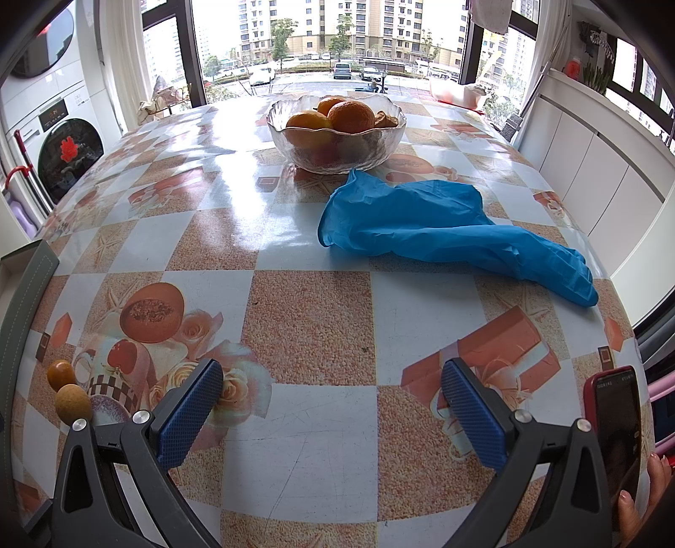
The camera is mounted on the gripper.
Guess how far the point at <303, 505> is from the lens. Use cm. Roughly 7.7 centimeters from the viewpoint.
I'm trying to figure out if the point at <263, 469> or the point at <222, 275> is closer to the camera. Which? The nearer one is the point at <263, 469>.
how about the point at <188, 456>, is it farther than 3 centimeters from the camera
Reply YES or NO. YES
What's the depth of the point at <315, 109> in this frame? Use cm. Roughly 22.0 centimeters from the viewpoint.
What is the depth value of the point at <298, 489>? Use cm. It's about 8.2 centimeters away.
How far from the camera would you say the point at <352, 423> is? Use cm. It's about 9.9 centimeters away.
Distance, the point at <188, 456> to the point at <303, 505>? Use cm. I'd say 5.5 centimeters.
